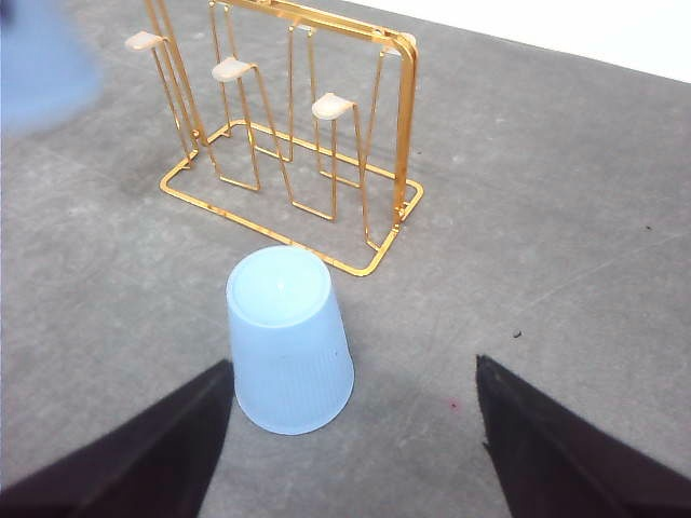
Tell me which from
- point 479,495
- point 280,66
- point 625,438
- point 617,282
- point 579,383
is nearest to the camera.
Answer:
point 479,495

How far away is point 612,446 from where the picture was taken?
83 mm

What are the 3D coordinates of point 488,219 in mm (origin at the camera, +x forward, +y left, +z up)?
(447, -122, 35)

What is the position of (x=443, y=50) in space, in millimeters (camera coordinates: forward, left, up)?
(646, -116, 273)

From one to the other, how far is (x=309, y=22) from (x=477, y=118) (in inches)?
11.06

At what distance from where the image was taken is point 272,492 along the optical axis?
0.973 ft

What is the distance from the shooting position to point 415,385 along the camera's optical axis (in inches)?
13.47

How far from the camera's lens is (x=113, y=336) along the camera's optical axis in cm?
36.5

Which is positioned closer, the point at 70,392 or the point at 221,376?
the point at 221,376

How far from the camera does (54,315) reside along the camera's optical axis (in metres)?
0.376

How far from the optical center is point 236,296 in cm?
25.9

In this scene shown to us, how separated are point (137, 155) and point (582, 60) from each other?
1.809ft

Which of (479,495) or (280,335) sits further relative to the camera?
(479,495)

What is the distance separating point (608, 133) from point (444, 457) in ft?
1.333

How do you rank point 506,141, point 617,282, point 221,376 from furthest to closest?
point 506,141
point 617,282
point 221,376

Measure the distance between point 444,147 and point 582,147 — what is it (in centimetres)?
14.5

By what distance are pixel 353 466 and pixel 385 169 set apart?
0.945ft

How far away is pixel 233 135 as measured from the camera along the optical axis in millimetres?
524

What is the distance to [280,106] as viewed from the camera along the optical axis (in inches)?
22.04

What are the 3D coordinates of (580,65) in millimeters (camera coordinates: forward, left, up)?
(623, -286, 244)

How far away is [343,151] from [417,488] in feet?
1.087

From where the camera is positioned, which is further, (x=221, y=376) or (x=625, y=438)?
(x=625, y=438)

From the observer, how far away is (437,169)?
491mm
